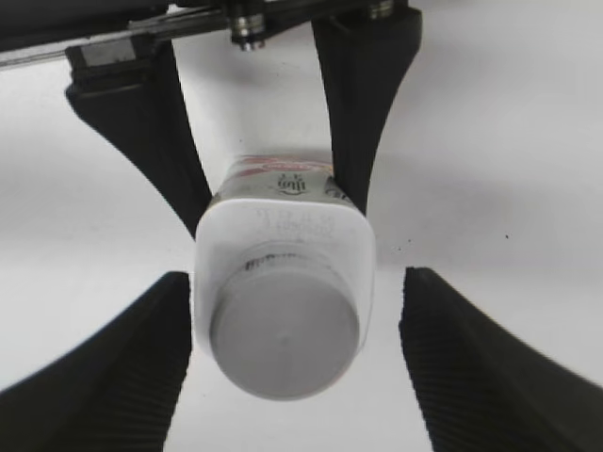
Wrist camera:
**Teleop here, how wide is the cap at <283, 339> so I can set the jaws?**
1.4 inches.

